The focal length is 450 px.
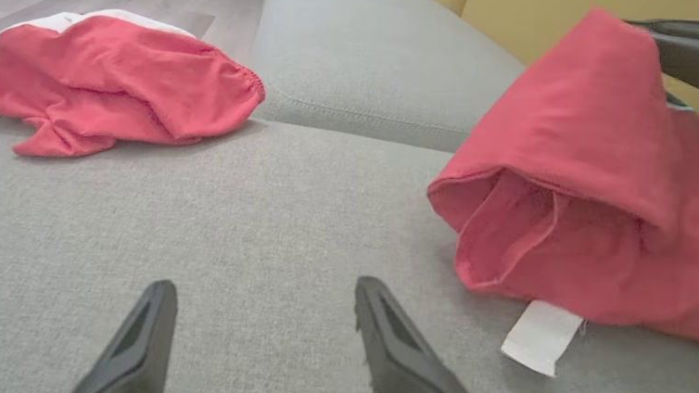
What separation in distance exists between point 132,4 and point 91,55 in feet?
7.000

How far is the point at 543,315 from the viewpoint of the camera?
0.255m

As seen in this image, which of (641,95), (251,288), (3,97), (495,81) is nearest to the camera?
(251,288)

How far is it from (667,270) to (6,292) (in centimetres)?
33.1

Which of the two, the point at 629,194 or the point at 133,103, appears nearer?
the point at 629,194

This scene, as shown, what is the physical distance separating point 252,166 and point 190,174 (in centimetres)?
5.0

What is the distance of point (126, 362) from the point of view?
7.1 cm

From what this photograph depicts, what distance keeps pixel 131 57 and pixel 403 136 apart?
38.6cm

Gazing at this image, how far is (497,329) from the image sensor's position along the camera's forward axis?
0.252 meters

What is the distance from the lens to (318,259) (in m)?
0.262

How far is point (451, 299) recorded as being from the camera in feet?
0.856

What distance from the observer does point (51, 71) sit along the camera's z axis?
31.8cm

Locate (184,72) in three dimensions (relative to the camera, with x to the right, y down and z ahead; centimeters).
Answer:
(-13.2, -9.9, 35.7)

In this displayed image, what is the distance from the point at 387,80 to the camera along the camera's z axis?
2.247 ft

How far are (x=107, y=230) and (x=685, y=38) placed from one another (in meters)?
0.325

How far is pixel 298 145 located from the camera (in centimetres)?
39.6

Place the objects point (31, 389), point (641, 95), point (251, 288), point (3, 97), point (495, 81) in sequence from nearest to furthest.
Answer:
point (31, 389)
point (251, 288)
point (641, 95)
point (3, 97)
point (495, 81)

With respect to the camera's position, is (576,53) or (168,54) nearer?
(576,53)

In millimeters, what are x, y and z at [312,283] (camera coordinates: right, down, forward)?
(-20, 47, 243)

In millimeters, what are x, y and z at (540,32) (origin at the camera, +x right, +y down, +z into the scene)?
(410, -355, 1127)

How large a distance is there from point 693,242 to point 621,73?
92mm

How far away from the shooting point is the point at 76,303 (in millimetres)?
191
